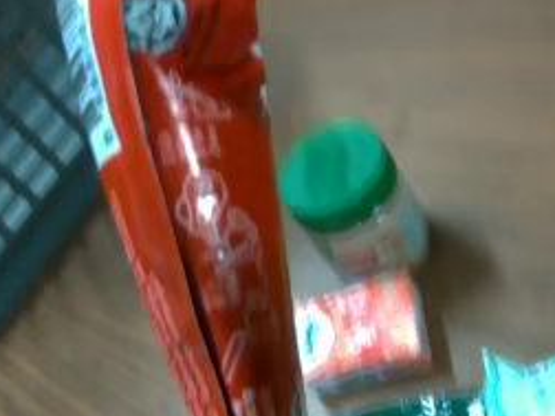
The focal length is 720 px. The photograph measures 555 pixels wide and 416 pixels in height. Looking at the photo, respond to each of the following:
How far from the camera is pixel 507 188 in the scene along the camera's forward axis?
442 mm

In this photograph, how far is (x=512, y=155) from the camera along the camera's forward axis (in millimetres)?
455

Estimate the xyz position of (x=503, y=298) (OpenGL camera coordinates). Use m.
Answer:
(0.127, -0.051, -0.397)

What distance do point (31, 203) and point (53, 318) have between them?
0.325 ft

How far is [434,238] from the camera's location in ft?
1.456

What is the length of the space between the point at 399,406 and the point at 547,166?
0.174m

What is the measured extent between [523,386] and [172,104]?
296 millimetres

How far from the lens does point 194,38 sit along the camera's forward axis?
0.249 feet

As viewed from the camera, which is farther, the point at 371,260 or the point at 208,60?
the point at 371,260

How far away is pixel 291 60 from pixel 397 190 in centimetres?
26.3

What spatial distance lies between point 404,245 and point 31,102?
33.4 centimetres

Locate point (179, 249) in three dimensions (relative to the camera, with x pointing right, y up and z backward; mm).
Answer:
(-11, -5, -77)

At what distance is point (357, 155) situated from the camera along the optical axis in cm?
39.9

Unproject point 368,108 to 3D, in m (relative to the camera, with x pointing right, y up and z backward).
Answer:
(0.069, 0.073, -0.546)

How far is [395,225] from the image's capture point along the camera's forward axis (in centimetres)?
40.5

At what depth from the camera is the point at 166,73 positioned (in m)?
0.076

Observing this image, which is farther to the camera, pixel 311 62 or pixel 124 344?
pixel 311 62

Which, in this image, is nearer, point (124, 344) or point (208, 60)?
point (208, 60)

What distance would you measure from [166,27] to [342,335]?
13.49 inches

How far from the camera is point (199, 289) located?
0.078 metres

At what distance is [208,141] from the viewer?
0.252ft

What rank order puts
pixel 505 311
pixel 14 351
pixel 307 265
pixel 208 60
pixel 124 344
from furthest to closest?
pixel 14 351 → pixel 124 344 → pixel 307 265 → pixel 505 311 → pixel 208 60

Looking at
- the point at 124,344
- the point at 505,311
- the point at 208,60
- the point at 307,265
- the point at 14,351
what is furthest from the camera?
the point at 14,351
